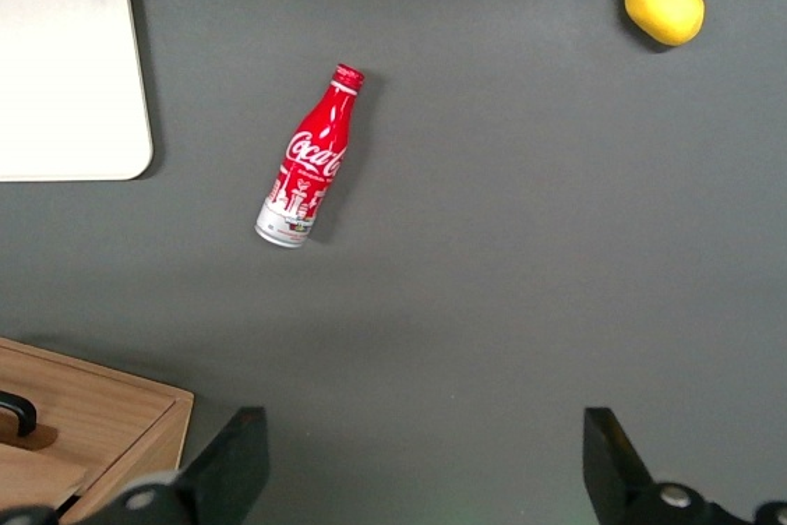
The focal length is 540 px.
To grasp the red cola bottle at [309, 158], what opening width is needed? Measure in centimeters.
Around 5.4 centimeters
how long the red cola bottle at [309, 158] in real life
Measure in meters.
Around 0.196 meters
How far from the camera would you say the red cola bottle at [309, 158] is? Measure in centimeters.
Around 52.9 centimeters
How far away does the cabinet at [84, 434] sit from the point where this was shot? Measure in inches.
Around 20.5 inches
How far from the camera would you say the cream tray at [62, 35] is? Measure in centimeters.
Around 53.3 centimeters
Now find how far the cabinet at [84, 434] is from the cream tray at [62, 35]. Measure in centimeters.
Around 39.7 centimeters
